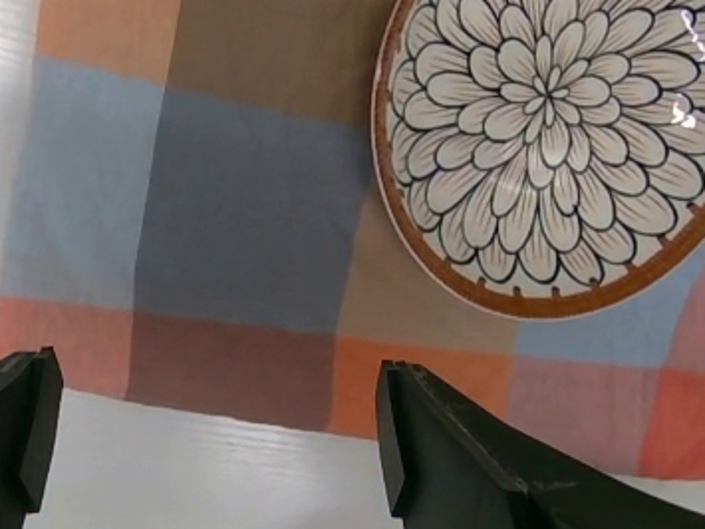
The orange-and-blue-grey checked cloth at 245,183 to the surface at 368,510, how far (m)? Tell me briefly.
Roughly 0.199 m in a straight line.
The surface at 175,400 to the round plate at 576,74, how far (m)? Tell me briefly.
Roughly 0.246 m in a straight line.
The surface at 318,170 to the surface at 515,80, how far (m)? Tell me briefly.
Roughly 0.103 m in a straight line.
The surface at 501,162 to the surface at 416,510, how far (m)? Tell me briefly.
Roughly 0.283 m in a straight line.
